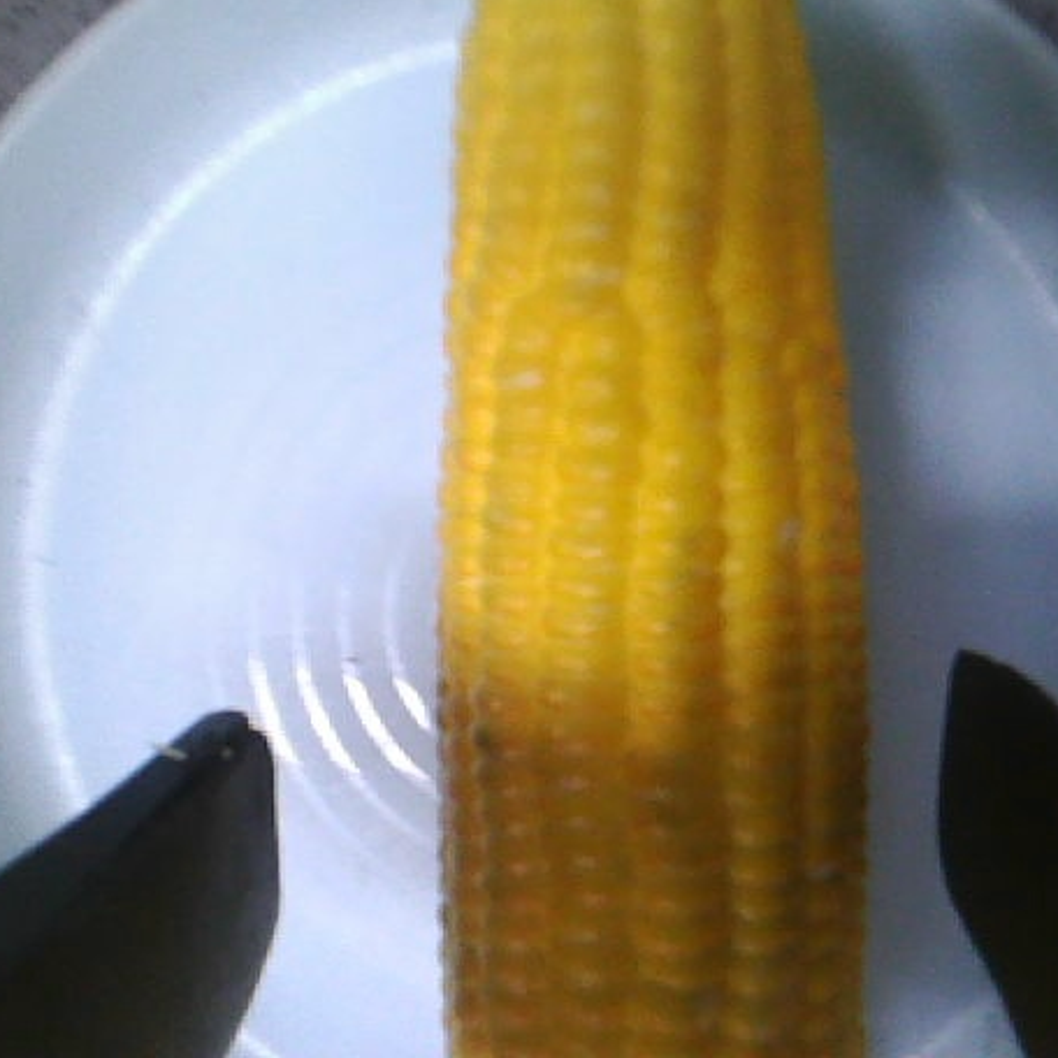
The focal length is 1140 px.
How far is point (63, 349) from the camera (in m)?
0.163
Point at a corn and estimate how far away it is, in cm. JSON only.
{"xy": [655, 734], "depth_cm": 10.5}
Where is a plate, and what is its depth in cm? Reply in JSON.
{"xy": [154, 425], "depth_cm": 16.7}
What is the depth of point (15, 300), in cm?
15.8
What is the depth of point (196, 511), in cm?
16.7
